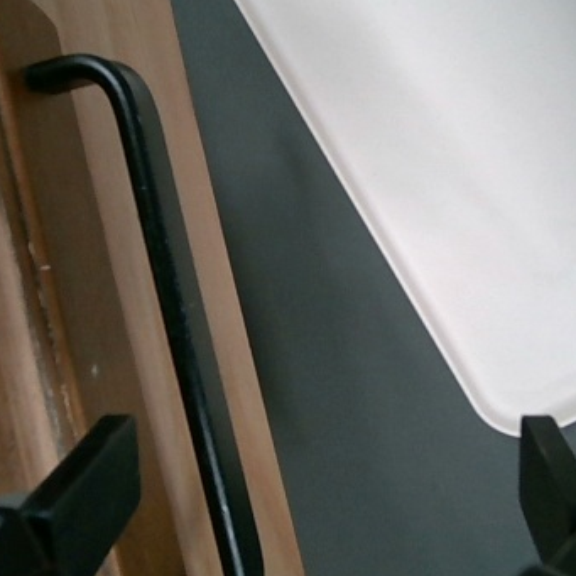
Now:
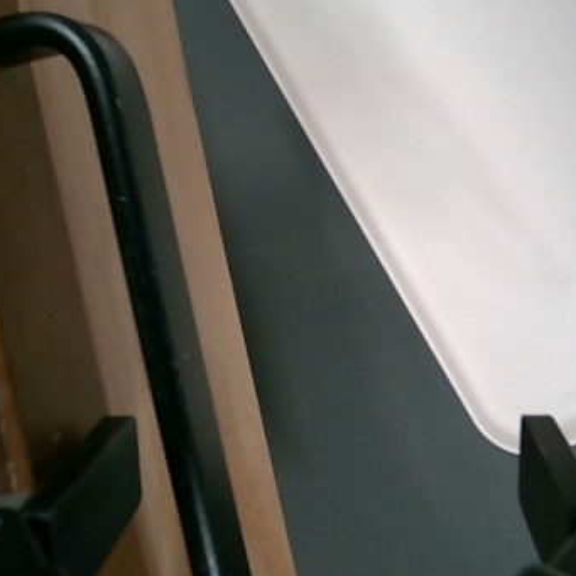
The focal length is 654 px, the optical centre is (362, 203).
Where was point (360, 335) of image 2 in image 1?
[371, 330]
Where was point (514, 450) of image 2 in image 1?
[512, 434]
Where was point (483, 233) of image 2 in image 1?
[480, 237]
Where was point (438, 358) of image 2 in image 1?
[441, 350]
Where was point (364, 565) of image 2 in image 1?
[375, 541]
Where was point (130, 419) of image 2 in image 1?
on the gripper
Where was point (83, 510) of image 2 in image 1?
on the gripper
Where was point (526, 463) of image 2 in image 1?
on the gripper
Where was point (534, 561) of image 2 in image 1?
on the gripper
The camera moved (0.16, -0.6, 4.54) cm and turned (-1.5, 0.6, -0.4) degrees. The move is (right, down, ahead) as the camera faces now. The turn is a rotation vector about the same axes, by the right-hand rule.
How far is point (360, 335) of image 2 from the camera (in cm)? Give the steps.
Same point in image 1: (371, 330)
Lens distortion: small
Corrected for the turn = (371, 330) rotated by (1.5, -0.6, 0.4) degrees = (363, 312)
Shift in y = 312 − 335 = -23 px
Pixels from centre = 312 − 203 = 109 px
Depth = (focal length × move down − pixels from centre × move ahead) / shift = (654 × (-0.6) − 109 × 4.54) / (-23) = (-392.4 − 494.86) / (-23) = -887.26 / (-23) = 38.6 cm
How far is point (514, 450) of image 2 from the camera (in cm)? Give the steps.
Same point in image 1: (512, 434)
Lens distortion: small
Corrected for the turn = (512, 434) rotated by (1.5, -0.6, 0.4) degrees = (502, 415)
Shift in y = 415 − 450 = -35 px
Pixels from centre = 415 − 203 = 212 px
Depth = (focal length × move down − pixels from centre × move ahead) / shift = (654 × (-0.6) − 212 × 4.54) / (-35) = (-392.4 − 962.48) / (-35) = -1354.88 / (-35) = 38.7 cm
